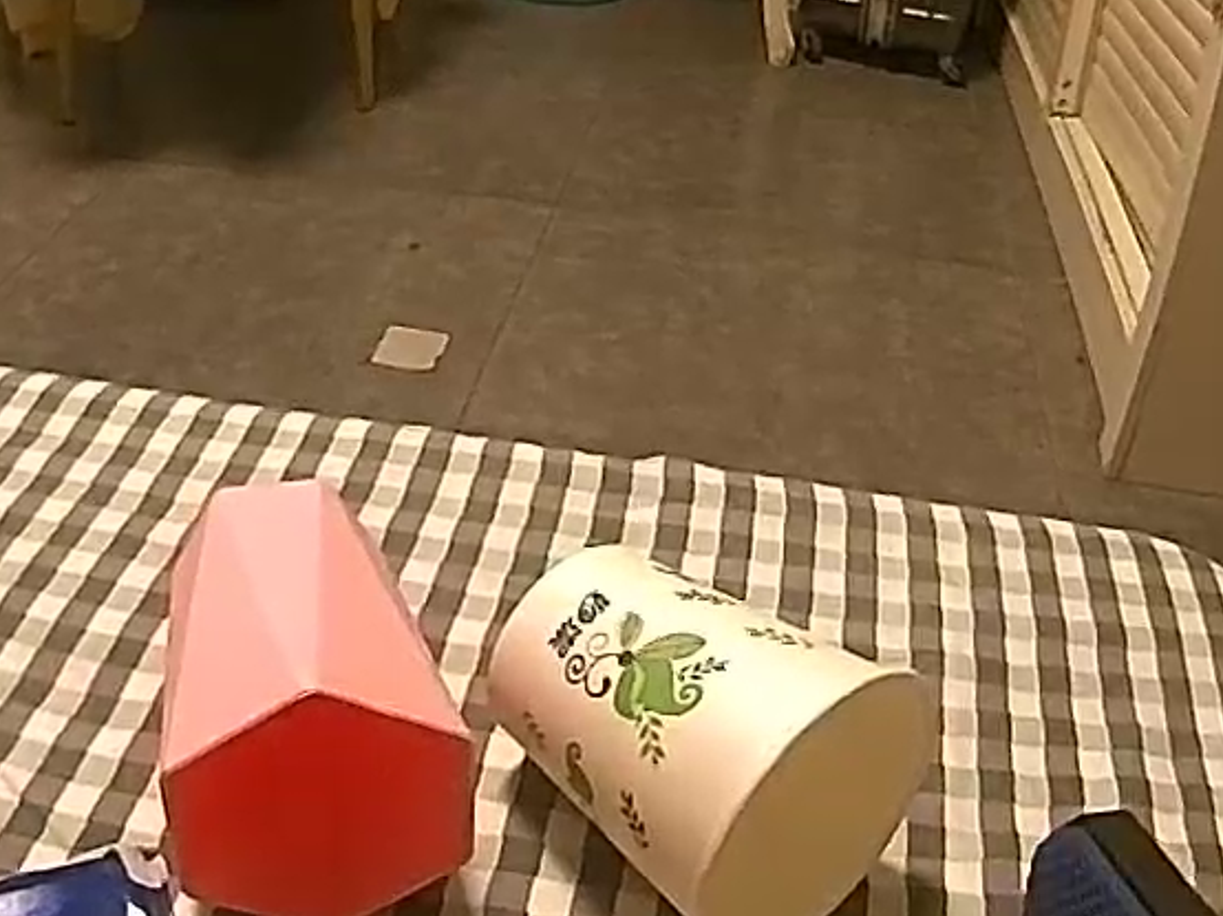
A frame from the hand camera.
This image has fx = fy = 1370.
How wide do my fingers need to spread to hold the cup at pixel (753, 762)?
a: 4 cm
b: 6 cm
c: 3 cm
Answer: b
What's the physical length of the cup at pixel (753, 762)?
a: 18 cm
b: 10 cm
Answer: b
